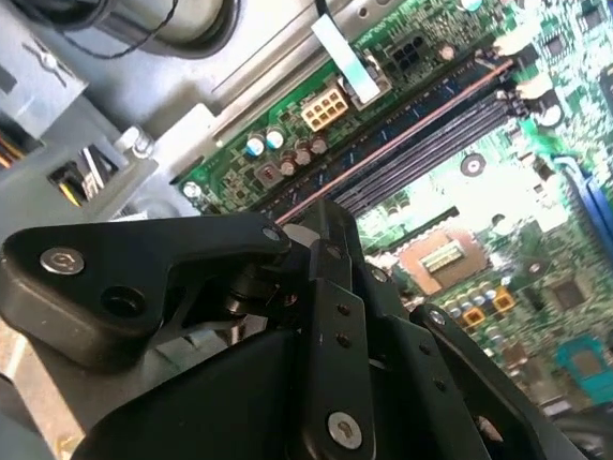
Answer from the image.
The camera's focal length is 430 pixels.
Q: camera distance: the spot at pixel (x=563, y=87) less than the spot at pixel (x=158, y=261)? Answer in JSON.
A: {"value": false}
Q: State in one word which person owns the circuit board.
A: Unknown
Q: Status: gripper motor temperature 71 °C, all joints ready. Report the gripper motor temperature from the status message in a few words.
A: It is 71 °C.
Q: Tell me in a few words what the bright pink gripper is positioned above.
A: The gripper is black, not pink; it's above a circuit board.
Q: What's the 3D distance the spot at pixel (x=556, y=343) to the spot at pixel (x=563, y=87)? I need it in m. Roughly is fine. Answer in JSON.
A: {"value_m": 0.16}
Q: What is the Euclidean distance between the spot located at (x=402, y=133) and the spot at pixel (x=158, y=261)? I need it in m. Roughly is fine. Answer in JSON.
A: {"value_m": 0.11}
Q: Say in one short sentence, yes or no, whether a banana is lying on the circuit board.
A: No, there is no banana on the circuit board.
